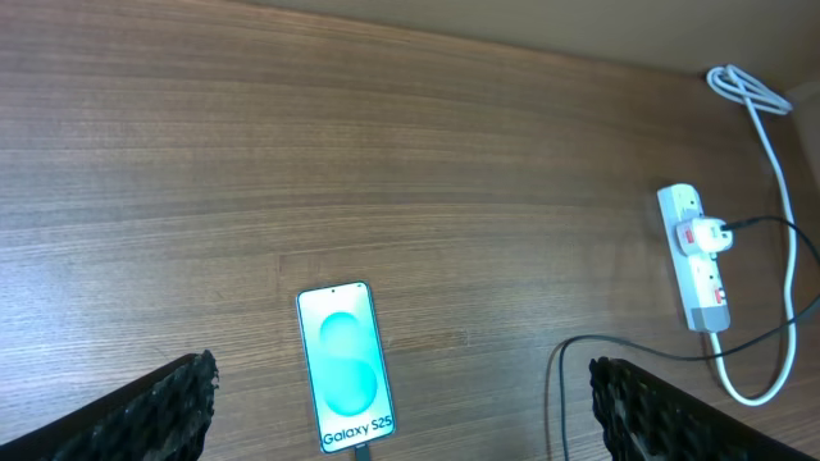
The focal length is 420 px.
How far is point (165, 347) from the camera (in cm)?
34.5
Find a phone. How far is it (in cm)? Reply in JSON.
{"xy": [335, 307], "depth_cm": 39.3}
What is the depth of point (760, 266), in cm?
63.8
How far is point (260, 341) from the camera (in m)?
0.371
